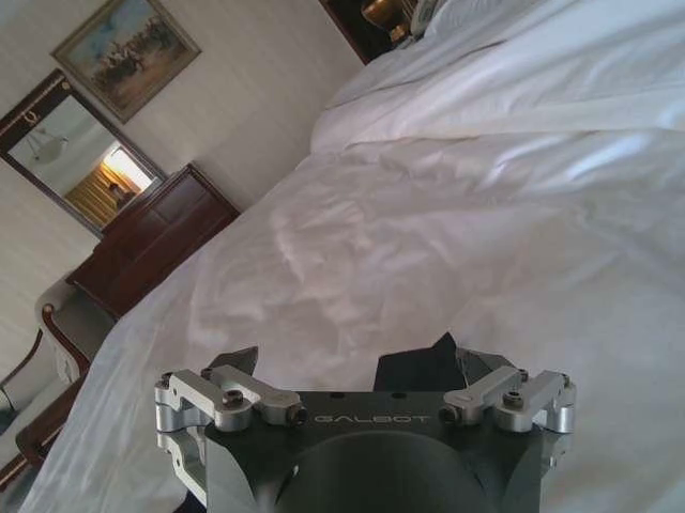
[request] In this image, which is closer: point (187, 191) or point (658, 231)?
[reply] point (658, 231)
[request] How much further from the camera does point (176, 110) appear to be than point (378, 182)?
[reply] ~92.1 in
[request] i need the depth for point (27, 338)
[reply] ~128.4 in
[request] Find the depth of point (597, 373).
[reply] ~10.1 in
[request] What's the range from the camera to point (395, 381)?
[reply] ~14.4 in
